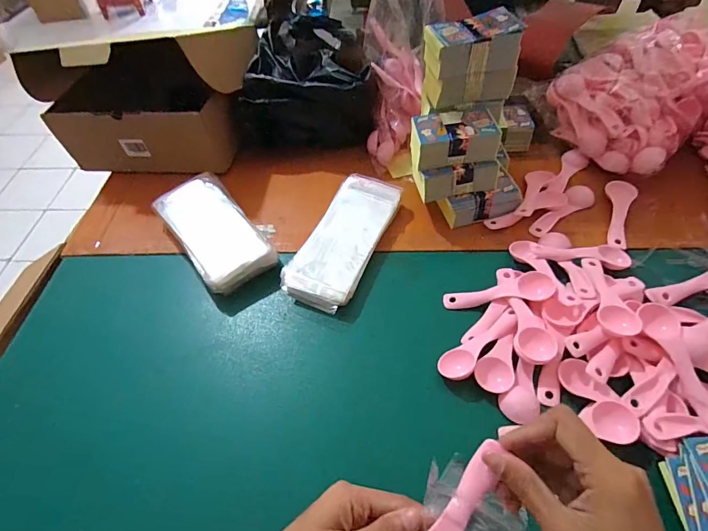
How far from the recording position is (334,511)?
25.2 centimetres

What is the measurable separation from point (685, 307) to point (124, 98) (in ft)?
2.356

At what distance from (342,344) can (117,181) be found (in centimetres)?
46.0

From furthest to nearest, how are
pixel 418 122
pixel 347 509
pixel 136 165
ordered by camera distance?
pixel 136 165, pixel 418 122, pixel 347 509

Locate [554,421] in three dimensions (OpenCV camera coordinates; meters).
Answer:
(0.114, 0.089, 0.228)

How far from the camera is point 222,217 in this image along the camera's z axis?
0.496 metres

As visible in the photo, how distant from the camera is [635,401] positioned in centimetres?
35.9

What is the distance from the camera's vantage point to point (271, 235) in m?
0.524

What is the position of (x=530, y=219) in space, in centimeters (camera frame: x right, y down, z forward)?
(22.2, -5.8, 50.5)

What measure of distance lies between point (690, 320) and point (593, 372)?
138mm

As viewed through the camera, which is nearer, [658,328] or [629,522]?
[629,522]

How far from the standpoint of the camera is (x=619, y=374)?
1.258ft

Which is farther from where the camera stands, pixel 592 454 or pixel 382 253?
pixel 382 253

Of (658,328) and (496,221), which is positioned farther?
(496,221)

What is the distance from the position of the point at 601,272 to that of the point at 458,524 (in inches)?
12.67

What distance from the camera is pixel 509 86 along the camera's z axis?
0.482 m

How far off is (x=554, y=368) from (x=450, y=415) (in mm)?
110

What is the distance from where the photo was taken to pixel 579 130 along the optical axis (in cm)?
57.0

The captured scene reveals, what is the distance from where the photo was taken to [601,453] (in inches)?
8.27

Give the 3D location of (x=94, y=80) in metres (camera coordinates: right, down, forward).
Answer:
(-0.340, -0.242, 0.509)

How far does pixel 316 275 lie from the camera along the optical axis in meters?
0.458

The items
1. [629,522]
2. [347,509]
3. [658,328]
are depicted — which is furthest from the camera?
[658,328]

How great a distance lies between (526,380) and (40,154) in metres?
2.392
